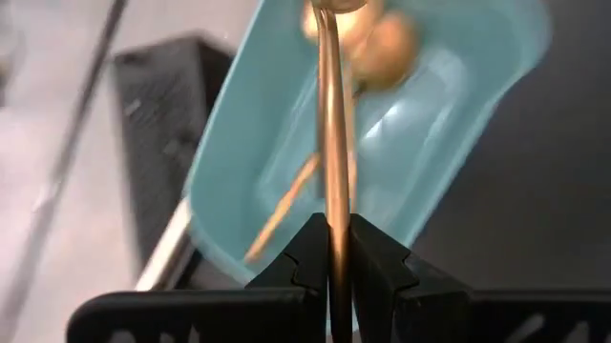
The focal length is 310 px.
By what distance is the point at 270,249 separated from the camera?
9.02 inches

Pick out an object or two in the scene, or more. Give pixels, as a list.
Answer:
- gold spoon (331, 143)

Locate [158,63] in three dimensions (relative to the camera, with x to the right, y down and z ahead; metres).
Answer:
(-0.306, -0.227, 0.626)

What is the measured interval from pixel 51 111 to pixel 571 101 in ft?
7.166

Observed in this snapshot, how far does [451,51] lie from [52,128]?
2.112 meters

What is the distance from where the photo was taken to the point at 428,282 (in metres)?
0.061

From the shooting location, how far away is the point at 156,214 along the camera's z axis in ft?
2.161

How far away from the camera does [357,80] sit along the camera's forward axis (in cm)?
21.8

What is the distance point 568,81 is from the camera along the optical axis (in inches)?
7.78

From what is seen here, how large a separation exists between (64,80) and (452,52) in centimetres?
201.6

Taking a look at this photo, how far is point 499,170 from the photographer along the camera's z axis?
21.5cm

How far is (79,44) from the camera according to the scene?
1553 millimetres

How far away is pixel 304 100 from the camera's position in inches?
9.51

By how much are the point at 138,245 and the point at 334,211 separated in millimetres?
719

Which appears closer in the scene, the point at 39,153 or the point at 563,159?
the point at 563,159

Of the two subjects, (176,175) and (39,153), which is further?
(39,153)

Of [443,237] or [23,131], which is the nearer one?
[443,237]

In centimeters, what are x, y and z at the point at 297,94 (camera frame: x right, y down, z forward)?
(-0.8, -6.2, 23.9)
